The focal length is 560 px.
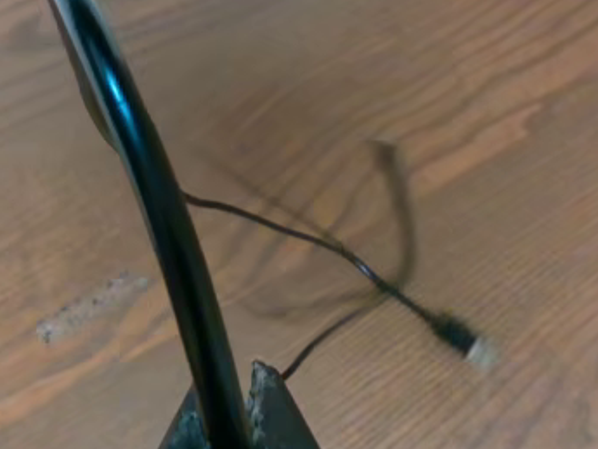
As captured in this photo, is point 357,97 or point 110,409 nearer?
point 110,409

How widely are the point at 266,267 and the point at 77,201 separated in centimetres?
14.5

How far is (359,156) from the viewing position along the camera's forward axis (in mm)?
411

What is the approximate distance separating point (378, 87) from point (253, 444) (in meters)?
0.38

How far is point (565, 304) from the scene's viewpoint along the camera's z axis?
0.38 metres

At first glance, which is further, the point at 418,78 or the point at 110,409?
the point at 418,78

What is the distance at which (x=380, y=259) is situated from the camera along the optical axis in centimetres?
38.7

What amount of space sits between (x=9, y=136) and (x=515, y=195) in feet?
1.21

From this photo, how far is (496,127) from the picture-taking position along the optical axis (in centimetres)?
42.3

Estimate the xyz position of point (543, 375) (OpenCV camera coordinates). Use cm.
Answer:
(15.0, 9.4, 36.9)

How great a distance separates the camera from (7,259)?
37.5 centimetres

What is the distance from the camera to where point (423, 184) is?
40.6 centimetres

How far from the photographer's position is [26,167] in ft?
1.30

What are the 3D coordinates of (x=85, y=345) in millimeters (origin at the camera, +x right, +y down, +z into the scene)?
(-142, 81, 359)

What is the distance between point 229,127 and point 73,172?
12.0 cm

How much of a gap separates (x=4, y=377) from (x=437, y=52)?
388mm

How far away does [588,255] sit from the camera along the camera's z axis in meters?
0.40

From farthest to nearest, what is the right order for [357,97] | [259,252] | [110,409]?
[357,97]
[259,252]
[110,409]

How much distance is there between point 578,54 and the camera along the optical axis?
1.460ft

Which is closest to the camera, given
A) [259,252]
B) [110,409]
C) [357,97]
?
[110,409]

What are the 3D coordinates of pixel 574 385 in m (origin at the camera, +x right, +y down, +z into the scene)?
(0.167, 0.099, 0.368)

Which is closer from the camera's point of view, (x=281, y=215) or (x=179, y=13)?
(x=281, y=215)

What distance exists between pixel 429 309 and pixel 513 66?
0.646ft
